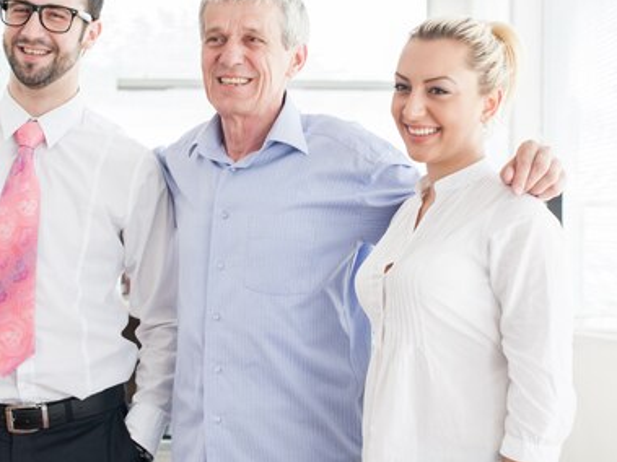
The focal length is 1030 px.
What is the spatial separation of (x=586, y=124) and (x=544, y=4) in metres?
0.92

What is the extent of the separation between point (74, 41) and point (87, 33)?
0.16ft

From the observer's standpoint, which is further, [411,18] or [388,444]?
[411,18]

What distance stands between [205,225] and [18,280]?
0.36 m

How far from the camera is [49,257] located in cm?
191

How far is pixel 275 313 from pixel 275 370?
102 mm

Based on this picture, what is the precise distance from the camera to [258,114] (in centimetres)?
192

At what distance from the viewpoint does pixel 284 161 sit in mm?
1916

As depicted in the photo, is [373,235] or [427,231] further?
[373,235]

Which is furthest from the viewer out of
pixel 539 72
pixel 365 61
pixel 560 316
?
pixel 365 61

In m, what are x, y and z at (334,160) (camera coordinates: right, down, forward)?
(0.05, -0.13, 1.92)

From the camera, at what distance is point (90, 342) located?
192cm

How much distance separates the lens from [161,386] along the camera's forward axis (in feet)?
6.57

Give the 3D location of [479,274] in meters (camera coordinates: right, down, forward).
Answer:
(0.25, 0.06, 1.52)

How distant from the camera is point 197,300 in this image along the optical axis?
1.88 metres

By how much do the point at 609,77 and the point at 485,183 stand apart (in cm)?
286

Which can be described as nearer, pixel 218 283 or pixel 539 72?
pixel 218 283

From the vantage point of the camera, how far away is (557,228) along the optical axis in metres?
1.51

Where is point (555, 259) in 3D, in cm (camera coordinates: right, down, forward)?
(35, 4, 146)

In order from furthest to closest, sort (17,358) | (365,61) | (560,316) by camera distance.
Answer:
(365,61) > (17,358) > (560,316)

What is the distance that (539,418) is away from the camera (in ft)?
4.79

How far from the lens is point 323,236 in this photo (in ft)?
6.19

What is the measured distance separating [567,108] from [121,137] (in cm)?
328
